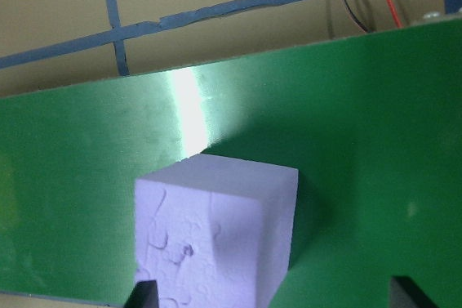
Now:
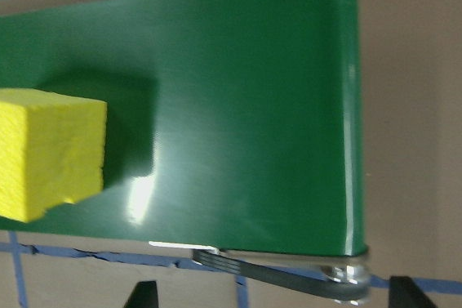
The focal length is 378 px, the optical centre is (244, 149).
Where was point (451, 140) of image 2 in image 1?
out of view
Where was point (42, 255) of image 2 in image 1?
out of view
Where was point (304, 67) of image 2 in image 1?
out of view
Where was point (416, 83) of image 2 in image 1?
out of view
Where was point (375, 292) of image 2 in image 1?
out of view
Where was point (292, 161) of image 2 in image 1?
out of view
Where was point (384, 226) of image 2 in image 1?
out of view
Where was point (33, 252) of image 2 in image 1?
out of view
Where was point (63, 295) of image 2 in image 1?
out of view
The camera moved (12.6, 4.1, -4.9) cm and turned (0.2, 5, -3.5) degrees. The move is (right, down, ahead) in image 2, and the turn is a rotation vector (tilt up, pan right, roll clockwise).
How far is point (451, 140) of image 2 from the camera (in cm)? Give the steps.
Match in image 1: out of view, so can't triangulate
Estimated depth ≈ 24.6 cm
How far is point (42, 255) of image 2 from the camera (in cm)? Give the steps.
Match in image 1: out of view, so can't triangulate
Estimated depth ≈ 37.7 cm
